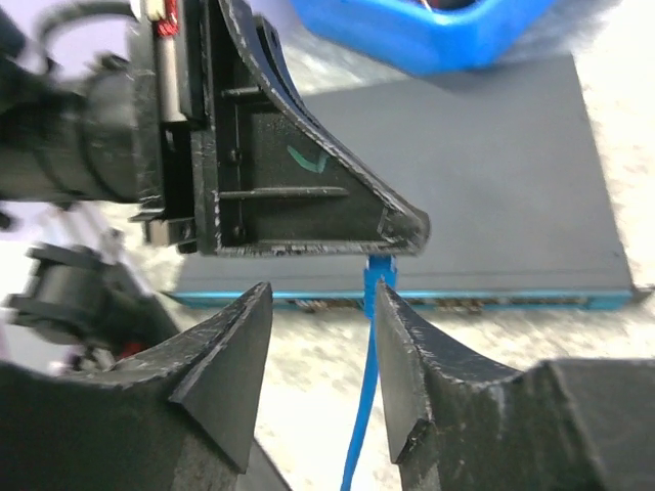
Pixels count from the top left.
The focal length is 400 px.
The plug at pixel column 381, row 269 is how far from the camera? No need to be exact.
17 cm

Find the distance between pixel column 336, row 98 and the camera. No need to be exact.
52 cm

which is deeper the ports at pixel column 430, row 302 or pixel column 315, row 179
The ports at pixel column 430, row 302

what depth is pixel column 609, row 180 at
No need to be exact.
41 cm

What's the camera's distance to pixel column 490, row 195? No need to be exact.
39 cm

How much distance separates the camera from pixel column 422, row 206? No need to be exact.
41 cm

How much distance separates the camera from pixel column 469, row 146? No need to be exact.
43 cm

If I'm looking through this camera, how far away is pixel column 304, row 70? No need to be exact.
64 cm

